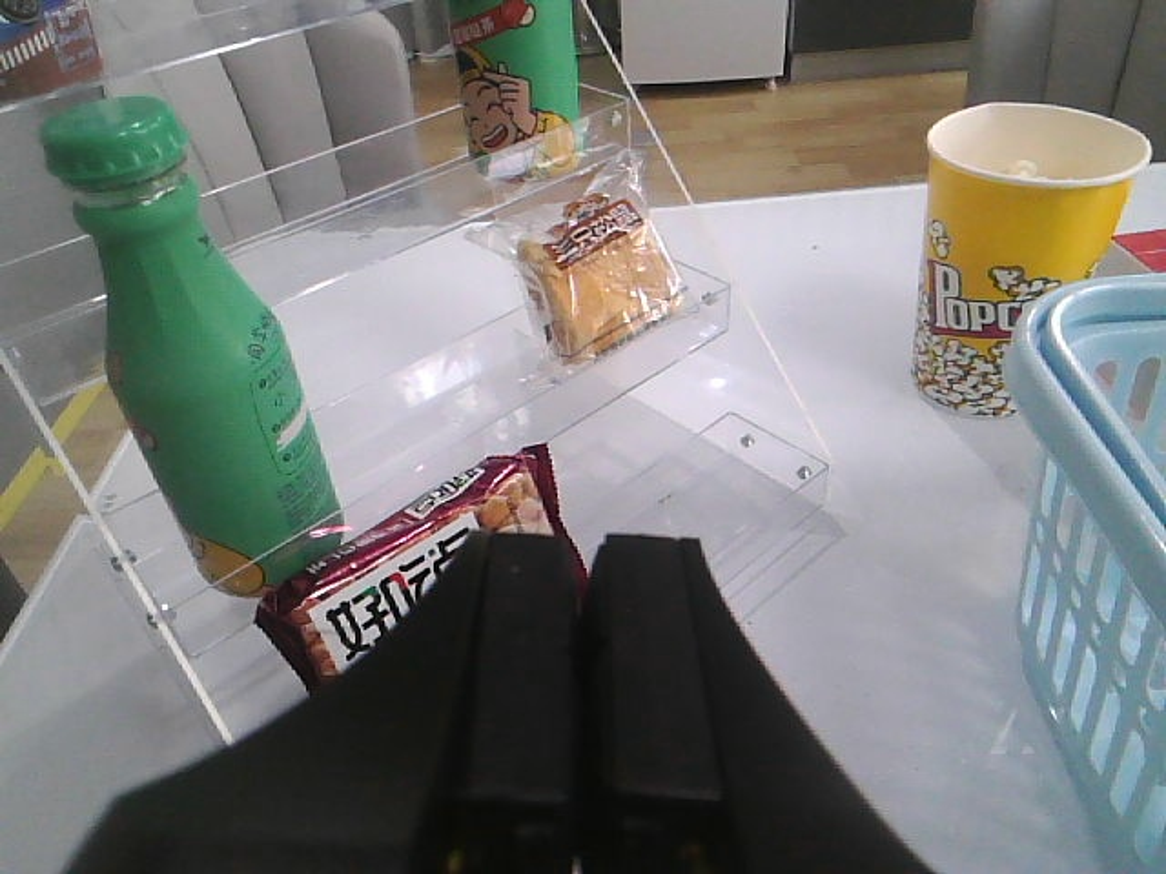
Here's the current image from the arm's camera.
Could you tell me how long the green bottle at column 201, row 372 is in the real world?
approx. 19.5 cm
quick check: the popcorn cup or the dark brown snack packet at column 325, row 618 closer to cam?
the dark brown snack packet
How far back from the lens is the green bottle at column 201, row 372?
approx. 32.8 cm
